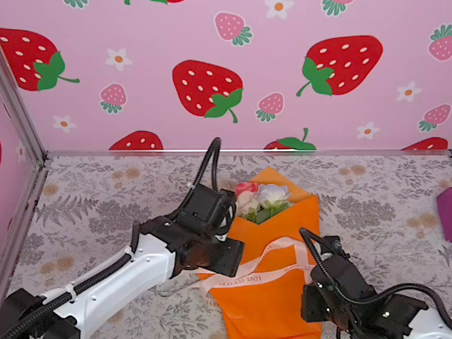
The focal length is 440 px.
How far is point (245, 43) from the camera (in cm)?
102.6
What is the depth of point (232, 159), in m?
1.227
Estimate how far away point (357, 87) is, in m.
1.123
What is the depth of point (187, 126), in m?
1.200
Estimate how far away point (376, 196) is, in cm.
115.1
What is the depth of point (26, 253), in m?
1.035
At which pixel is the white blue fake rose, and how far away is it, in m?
(273, 193), 1.038 m
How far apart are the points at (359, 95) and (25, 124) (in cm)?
87.5
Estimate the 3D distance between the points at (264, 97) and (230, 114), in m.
0.103
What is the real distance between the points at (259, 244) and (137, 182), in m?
0.391
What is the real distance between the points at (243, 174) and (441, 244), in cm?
51.9
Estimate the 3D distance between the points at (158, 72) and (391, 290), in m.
0.744
